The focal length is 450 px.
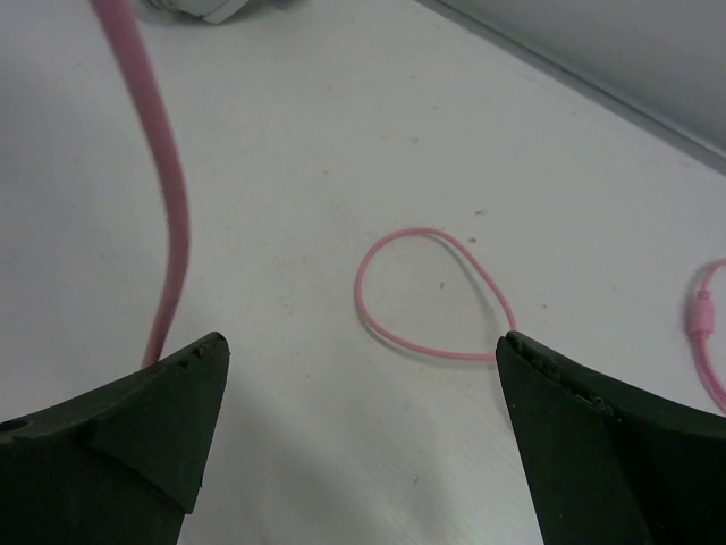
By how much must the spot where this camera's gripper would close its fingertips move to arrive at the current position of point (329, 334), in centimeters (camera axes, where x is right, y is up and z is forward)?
(-2.4, -1.6, 14.9)

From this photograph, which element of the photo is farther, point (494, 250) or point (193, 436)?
point (494, 250)

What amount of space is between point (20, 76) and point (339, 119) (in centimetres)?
29.7

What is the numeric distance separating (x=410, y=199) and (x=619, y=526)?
0.295 metres

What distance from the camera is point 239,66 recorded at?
421 millimetres

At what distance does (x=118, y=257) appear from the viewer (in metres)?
0.320

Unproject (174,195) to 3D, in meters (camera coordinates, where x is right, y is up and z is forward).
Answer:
(-0.149, 0.061, 0.341)

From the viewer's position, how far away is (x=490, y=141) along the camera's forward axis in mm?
387

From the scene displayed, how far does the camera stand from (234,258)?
1.059 feet

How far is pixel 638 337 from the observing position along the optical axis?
0.999 feet

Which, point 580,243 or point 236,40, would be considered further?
point 236,40

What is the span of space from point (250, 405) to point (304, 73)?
0.308 meters

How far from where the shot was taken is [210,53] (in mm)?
429

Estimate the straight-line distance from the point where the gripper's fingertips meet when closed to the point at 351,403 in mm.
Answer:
140

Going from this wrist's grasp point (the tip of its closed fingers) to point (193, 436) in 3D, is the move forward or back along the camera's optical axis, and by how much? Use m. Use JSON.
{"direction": "back", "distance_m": 0.031}

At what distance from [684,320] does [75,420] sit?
0.362m

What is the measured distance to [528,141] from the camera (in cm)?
38.9

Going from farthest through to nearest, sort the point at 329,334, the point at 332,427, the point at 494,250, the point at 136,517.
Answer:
the point at 494,250
the point at 329,334
the point at 332,427
the point at 136,517

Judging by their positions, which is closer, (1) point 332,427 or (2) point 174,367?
(2) point 174,367

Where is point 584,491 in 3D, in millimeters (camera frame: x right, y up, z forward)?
(45, -44, 91)

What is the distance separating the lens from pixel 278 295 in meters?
0.310

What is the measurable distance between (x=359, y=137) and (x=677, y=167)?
27.7 centimetres

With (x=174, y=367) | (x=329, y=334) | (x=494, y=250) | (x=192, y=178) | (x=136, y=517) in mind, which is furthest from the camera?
(x=192, y=178)

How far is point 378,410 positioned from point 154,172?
0.257 metres

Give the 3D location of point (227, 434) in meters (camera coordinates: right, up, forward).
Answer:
(-0.084, -0.095, 0.266)

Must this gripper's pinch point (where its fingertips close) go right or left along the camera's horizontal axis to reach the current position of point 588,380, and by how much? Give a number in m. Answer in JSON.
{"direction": "right", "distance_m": 0.051}

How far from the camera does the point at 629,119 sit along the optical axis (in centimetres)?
41.5
